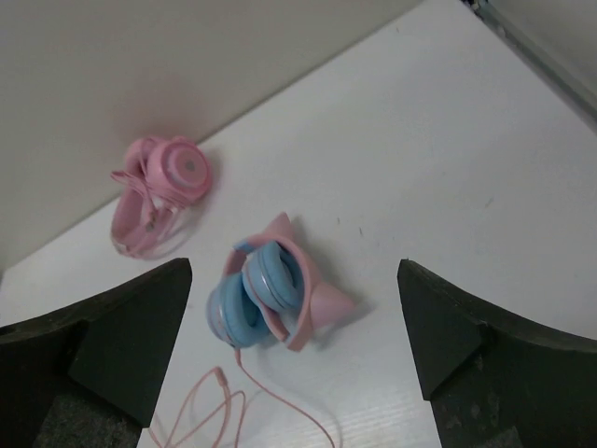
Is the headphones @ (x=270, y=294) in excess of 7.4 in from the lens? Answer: Yes
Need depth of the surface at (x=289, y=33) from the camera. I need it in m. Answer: 0.566 m
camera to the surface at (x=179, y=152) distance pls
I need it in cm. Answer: 57.9 cm
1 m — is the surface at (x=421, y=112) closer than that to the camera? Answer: Yes
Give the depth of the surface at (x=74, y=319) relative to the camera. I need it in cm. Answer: 8.4 cm
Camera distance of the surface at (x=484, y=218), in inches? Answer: 15.5 in
